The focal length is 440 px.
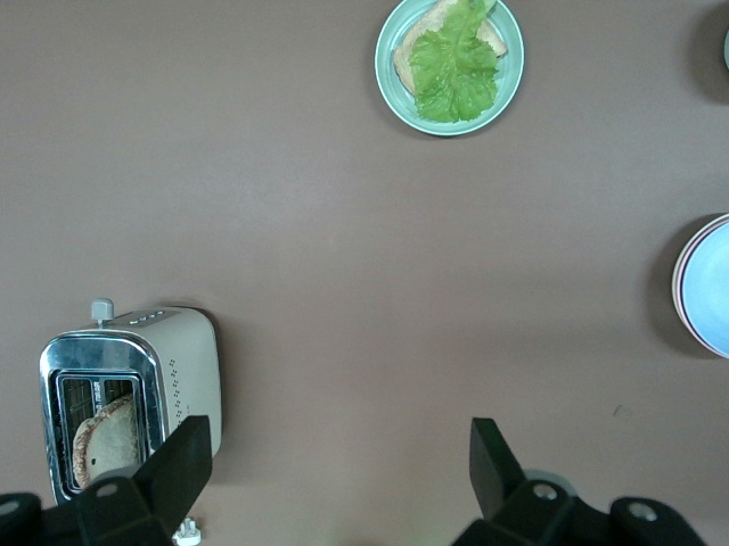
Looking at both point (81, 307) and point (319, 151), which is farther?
point (81, 307)

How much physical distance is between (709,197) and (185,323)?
749mm

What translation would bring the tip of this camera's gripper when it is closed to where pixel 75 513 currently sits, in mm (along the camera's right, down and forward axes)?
(-56, -9, -65)

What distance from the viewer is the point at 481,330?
0.65 metres

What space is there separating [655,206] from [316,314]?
20.02 inches

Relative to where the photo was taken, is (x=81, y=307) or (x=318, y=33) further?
(x=81, y=307)

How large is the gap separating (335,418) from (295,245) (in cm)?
27.5

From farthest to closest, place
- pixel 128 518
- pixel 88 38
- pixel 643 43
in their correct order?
pixel 88 38
pixel 643 43
pixel 128 518

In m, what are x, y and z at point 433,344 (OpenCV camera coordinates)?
(0.098, 0.099, 0.661)

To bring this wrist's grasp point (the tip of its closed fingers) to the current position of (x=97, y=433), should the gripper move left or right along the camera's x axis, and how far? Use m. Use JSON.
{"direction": "left", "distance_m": 0.300}

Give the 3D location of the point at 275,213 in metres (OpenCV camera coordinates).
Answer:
(-0.137, -0.096, 0.653)

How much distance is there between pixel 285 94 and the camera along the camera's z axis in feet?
2.06

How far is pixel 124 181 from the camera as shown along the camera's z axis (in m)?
0.66

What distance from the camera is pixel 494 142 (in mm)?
618

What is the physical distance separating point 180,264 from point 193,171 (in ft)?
0.47

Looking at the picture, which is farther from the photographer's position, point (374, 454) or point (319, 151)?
point (374, 454)

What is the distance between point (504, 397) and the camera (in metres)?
0.66

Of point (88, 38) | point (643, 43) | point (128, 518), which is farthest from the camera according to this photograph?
point (88, 38)

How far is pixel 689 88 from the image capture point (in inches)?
23.27

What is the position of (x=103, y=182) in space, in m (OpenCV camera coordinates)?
(-0.402, -0.145, 0.665)

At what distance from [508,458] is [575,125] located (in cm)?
60.6

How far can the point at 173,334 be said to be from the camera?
0.57 meters

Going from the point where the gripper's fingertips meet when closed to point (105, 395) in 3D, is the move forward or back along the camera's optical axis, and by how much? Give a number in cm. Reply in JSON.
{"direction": "forward", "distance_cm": 36.5}

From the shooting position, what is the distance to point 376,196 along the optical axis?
2.096 feet

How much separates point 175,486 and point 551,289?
60.8 centimetres

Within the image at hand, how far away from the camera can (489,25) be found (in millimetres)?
580

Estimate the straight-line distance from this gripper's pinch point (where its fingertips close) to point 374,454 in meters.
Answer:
0.57
